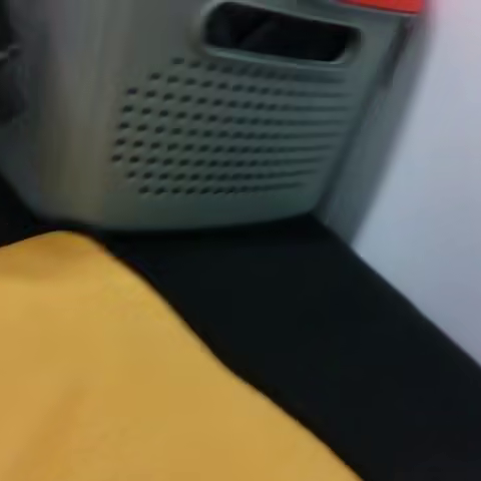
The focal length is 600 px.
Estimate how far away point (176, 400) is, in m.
0.295
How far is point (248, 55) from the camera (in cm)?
34.5
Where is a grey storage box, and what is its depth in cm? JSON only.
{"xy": [157, 124], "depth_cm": 34.6}
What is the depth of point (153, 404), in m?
0.289
